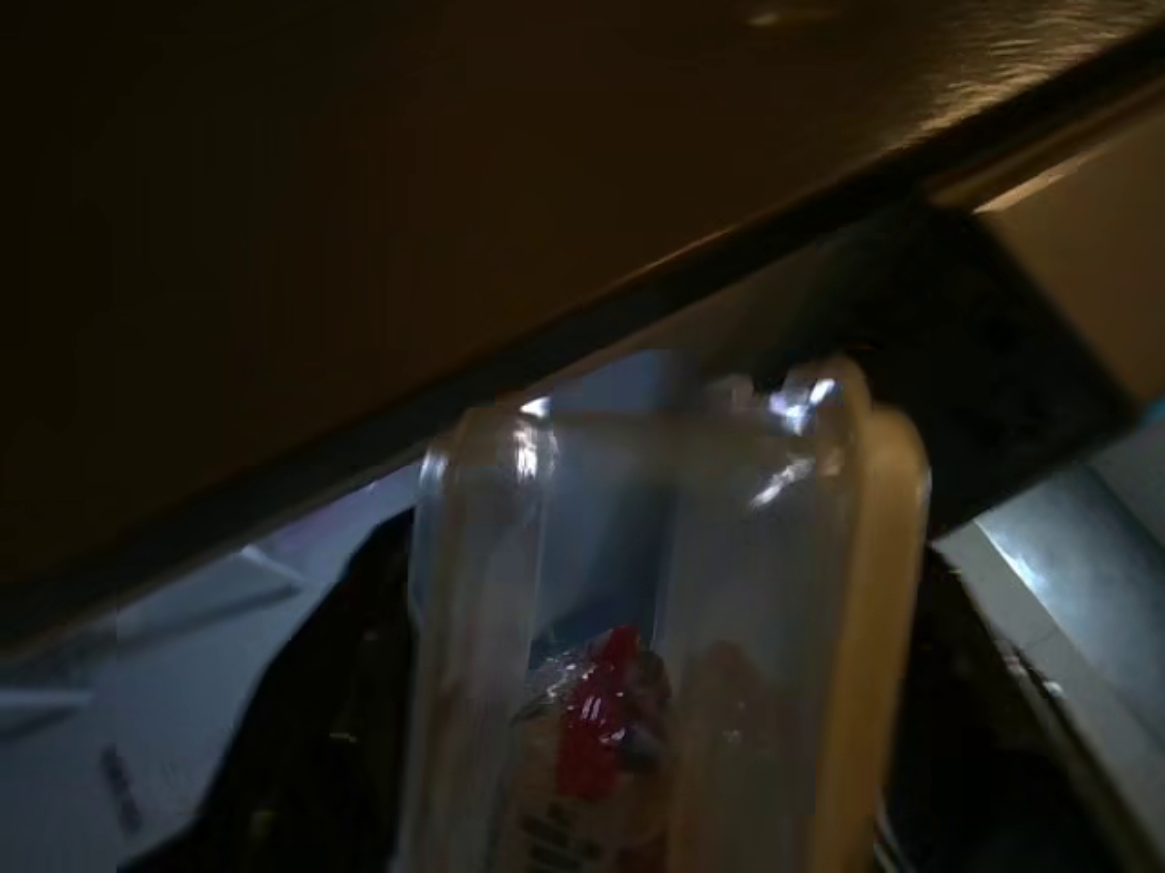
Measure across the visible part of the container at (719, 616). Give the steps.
Physical span: about 4.8 cm
Edges: (425, 616), (909, 616)
Span in the image = 909 - 425 = 484 px
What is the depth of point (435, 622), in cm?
7.9
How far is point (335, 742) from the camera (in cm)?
6.8
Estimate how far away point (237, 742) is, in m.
0.065
